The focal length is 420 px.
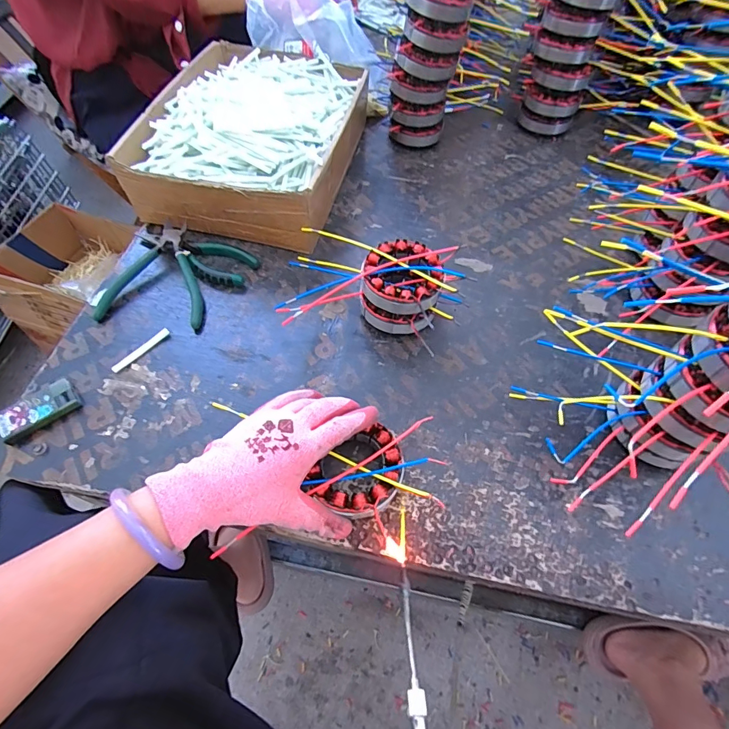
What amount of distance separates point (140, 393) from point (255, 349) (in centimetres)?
12.0

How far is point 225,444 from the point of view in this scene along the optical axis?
0.32m

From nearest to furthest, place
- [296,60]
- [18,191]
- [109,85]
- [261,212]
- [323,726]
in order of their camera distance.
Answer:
[261,212]
[296,60]
[323,726]
[109,85]
[18,191]

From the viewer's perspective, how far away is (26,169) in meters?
1.05

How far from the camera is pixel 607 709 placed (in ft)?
2.38

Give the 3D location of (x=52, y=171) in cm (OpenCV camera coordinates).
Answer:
(-84.2, -52.1, 113.4)

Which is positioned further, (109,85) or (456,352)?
(109,85)

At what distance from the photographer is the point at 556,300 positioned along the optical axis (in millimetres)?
507

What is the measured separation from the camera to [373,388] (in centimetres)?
43.6

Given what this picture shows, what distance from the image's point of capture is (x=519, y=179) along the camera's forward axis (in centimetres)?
63.4

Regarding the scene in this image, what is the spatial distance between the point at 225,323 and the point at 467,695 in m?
0.77

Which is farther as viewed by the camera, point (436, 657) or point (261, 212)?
point (436, 657)

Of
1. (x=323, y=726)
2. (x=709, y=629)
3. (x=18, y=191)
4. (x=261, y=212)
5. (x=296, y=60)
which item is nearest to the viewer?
(x=709, y=629)

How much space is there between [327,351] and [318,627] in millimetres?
618

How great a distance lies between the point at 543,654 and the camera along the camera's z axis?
0.77 m

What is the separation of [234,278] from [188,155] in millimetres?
157

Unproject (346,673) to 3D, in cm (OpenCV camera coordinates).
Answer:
(-3.3, 55.8, 75.9)

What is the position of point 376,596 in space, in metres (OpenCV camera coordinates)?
(0.023, 0.454, 0.822)

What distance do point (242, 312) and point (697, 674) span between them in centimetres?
76.0

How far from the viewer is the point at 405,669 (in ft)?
2.49

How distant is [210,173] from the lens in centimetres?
48.5

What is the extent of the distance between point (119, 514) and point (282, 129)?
455mm

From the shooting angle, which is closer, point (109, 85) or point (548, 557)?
point (548, 557)
